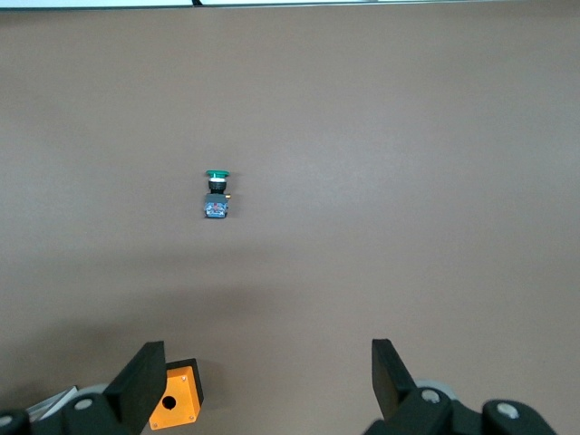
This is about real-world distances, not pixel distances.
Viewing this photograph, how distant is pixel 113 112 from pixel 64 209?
0.605ft

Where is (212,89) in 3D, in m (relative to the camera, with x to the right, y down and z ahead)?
(-0.135, -0.220, 0.592)

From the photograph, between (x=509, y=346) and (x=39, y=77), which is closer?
(x=39, y=77)

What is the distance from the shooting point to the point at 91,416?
9.8 cm

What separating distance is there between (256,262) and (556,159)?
0.565m

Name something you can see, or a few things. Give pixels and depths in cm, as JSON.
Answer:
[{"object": "green-capped button", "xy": [216, 191], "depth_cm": 57.8}, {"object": "orange box", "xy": [176, 406], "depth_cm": 55.2}]

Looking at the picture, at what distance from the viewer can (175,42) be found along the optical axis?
1.921 feet

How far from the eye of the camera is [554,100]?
0.615 metres

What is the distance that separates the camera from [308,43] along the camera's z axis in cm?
59.4

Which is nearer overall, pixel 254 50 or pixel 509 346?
pixel 254 50

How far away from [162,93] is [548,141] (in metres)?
0.681

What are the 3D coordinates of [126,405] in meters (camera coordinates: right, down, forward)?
(-0.055, 0.062, 0.115)

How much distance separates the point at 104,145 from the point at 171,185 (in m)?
0.131

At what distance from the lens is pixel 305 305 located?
0.616 m

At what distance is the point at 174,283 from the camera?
1.982ft

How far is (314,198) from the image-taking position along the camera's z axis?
0.608 m

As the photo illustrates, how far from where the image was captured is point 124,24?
1.906 ft
